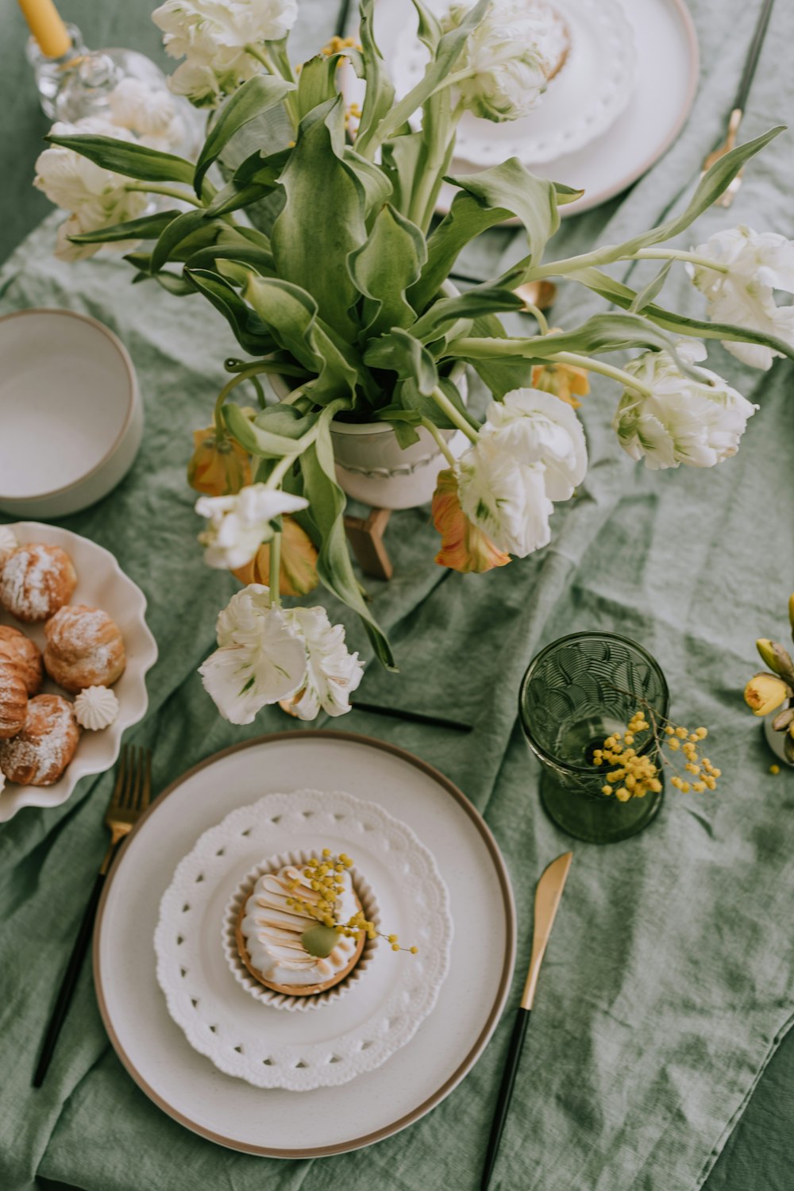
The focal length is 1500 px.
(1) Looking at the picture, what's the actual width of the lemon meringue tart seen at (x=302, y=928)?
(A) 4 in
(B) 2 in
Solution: A
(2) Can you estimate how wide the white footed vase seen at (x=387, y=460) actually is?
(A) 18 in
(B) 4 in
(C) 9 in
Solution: B
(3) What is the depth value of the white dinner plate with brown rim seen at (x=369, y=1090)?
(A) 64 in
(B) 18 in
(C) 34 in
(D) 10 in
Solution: C
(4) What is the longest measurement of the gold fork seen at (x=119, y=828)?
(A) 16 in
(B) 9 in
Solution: B
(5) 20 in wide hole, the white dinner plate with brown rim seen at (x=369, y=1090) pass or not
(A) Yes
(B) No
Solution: A
